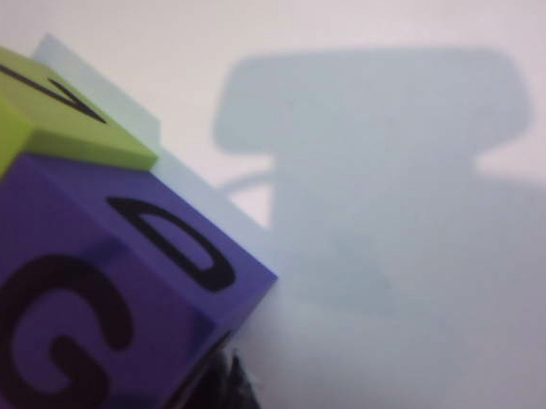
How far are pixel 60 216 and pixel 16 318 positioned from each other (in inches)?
0.84

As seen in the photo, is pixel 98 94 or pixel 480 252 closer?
pixel 480 252

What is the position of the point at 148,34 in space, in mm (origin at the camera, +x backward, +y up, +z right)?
(-133, 52, -38)

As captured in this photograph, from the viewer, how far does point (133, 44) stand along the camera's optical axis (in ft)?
0.440

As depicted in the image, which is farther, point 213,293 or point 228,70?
point 228,70

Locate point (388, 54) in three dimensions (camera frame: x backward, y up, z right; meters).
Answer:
(-0.118, 0.041, 0.031)

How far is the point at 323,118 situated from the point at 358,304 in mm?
52

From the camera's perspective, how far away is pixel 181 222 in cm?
11.0

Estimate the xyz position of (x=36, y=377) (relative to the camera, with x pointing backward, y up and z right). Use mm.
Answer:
(-81, -32, -44)

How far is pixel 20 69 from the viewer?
0.364ft

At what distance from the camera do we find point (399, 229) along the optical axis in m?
0.117

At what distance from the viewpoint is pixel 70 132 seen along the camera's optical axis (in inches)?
3.68

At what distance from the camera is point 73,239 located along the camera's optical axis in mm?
80

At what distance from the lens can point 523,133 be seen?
11.1cm

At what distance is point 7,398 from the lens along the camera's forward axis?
8.2 centimetres

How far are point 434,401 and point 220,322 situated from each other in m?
0.070

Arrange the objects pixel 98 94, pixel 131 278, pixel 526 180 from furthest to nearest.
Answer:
pixel 98 94 → pixel 526 180 → pixel 131 278

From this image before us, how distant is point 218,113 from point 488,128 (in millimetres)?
74

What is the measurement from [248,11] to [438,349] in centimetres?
10.7

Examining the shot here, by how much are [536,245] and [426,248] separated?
26 mm

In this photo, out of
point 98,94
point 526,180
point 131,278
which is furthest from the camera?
point 98,94

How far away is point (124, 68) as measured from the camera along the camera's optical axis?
5.30 inches
